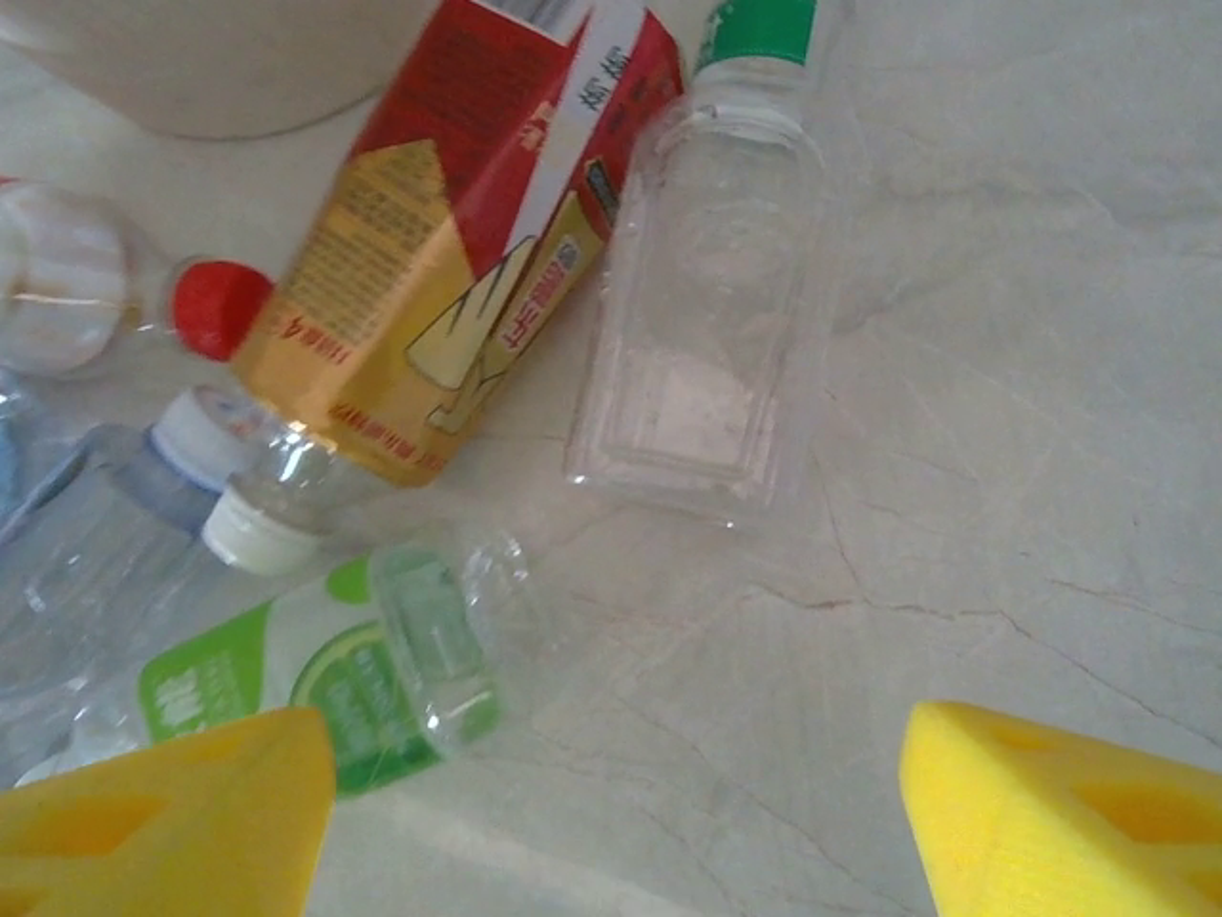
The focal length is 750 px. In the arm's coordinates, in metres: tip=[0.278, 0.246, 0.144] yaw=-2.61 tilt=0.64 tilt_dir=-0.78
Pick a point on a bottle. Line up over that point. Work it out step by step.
Bottle: at (690, 419)
Going straight down, the gripper lands at: (694, 647)
Offset right in the image ~ 0.004 m
Offset up in the image ~ 0.057 m
Image right, in the arm's axes = (cos(yaw), sin(yaw)) = (cos(-2.61), sin(-2.61)) = (-0.862, -0.507)
Image up, in the arm's axes = (-sin(yaw), cos(yaw)) = (0.507, -0.862)
Move = offset right * image right + offset up * image up = 0.004 * (-0.862, -0.507) + 0.057 * (0.507, -0.862) = (0.025, -0.051) m
Target = tip + move = (0.278, 0.246) + (0.025, -0.051) = (0.303, 0.195) m
Distance to move = sqrt(0.025**2 + (-0.051)**2) = 0.057 m
Already lined up (within 0.02 m)? 0.057 >= 0.02, so no
